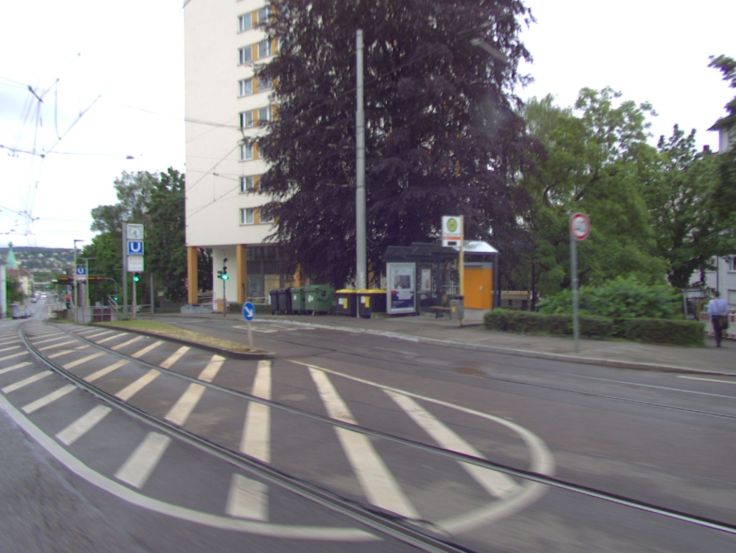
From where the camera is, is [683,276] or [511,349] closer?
[511,349]

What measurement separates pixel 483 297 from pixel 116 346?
1139cm

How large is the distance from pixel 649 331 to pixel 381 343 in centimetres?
711

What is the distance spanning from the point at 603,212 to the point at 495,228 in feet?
29.1

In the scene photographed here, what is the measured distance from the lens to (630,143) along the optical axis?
26516 mm

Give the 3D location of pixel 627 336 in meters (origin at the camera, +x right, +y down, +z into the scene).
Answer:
(6.34, 1.43, 12.51)

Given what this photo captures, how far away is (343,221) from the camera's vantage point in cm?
2703

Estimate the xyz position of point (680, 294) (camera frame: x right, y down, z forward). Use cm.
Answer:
(914, 52, 1498)

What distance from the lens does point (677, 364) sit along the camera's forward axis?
31.9ft

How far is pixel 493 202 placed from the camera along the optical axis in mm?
27075

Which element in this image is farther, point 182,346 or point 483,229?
point 483,229

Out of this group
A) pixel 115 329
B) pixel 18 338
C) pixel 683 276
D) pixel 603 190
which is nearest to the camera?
pixel 18 338

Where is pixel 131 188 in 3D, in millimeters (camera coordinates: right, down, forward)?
(-31040, -11225, 67516)

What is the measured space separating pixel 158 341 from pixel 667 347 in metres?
11.5

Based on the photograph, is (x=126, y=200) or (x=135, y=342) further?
(x=126, y=200)

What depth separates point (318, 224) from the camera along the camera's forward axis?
26.8 m

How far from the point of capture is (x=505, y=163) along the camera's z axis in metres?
25.7

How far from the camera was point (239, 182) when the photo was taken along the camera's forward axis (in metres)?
44.0

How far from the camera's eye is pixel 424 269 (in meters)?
20.8

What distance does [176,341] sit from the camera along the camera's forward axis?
39.2 feet

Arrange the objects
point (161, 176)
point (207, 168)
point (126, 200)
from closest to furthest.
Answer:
point (207, 168), point (161, 176), point (126, 200)

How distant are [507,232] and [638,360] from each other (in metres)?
15.1

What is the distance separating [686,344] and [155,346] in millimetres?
11981
